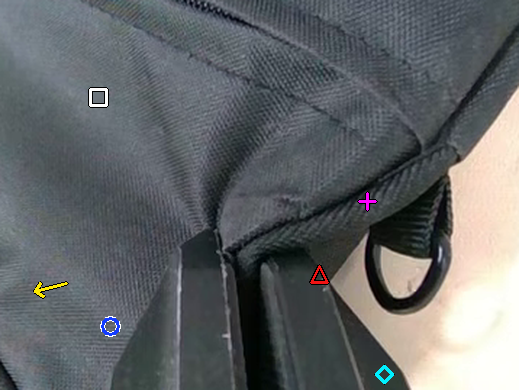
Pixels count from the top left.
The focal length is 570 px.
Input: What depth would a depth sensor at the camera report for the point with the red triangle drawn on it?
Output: 7.7cm
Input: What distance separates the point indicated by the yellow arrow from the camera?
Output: 12.7cm
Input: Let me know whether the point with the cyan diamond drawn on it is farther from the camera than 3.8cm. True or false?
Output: true
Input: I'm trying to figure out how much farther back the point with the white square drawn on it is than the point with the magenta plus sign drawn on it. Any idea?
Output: 3.8cm
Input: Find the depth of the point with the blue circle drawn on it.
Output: 11.0cm
